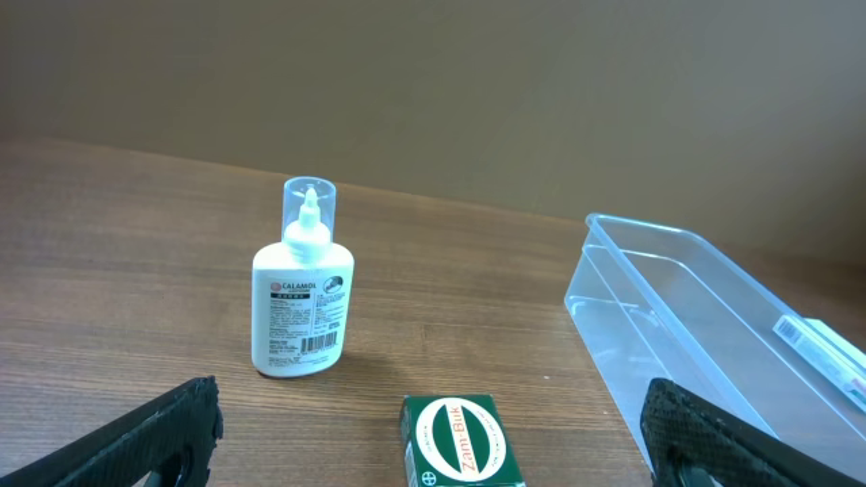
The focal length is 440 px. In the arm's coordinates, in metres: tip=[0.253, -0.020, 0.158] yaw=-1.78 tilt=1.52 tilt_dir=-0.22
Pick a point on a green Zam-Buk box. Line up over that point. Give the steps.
Green Zam-Buk box: pixel (460, 440)
Where the gripper would land: below the picture
Error right in the picture ≈ 0.050 m
Error up in the picture ≈ 0.106 m
Picture right, in the arm's axes = (cos(yaw), sin(yaw)) = (cos(-1.78), sin(-1.78)) = (-0.208, -0.978)
Picture up, in the arm's axes = (-sin(yaw), cos(yaw)) = (0.978, -0.208)
Move = error right · picture right + error up · picture up = 0.050 · (-0.208, -0.978) + 0.106 · (0.978, -0.208) = (0.093, -0.071) m
Target = tip + move = (0.253, -0.020) + (0.093, -0.071) = (0.346, -0.091) m
Length of the move = √(0.093² + (-0.071)²) = 0.117 m
Lined up before moving (within 0.02 m)? 0.117 ≥ 0.02, so no
